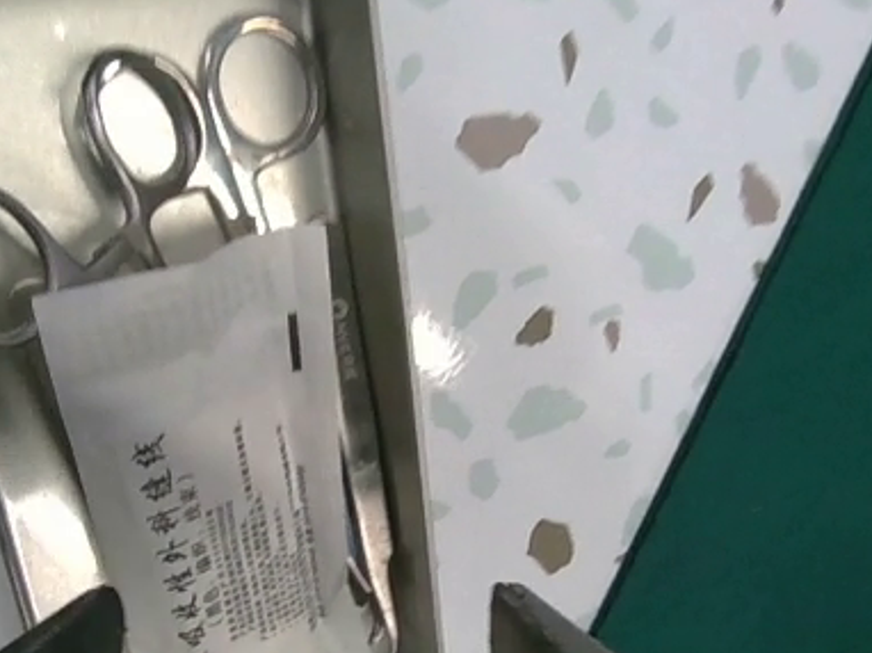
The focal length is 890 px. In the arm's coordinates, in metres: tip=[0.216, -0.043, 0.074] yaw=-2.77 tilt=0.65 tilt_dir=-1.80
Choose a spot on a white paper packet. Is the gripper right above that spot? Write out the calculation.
White paper packet: at (254, 565)
Spot straight below the gripper: (220, 495)
Gap right in the picture: about 0.008 m
Gap up in the picture: about -0.019 m
Picture right, in the arm's axes = (cos(yaw), sin(yaw)) = (cos(-2.77), sin(-2.77)) = (-0.932, -0.363)
Picture up, in the arm's axes = (-sin(yaw), cos(yaw)) = (0.363, -0.932)
Move = gap right * picture right + gap up * picture up = 0.008 * (-0.932, -0.363) + (-0.019) * (0.363, -0.932) = (-0.014, 0.015) m
Target = tip + move = (0.216, -0.043) + (-0.014, 0.015) = (0.202, -0.028) m
Length of the move = sqrt((-0.014)^2 + 0.015^2) = 0.021 m
Lined up (within 0.02 m)? 0.021 >= 0.02, so no
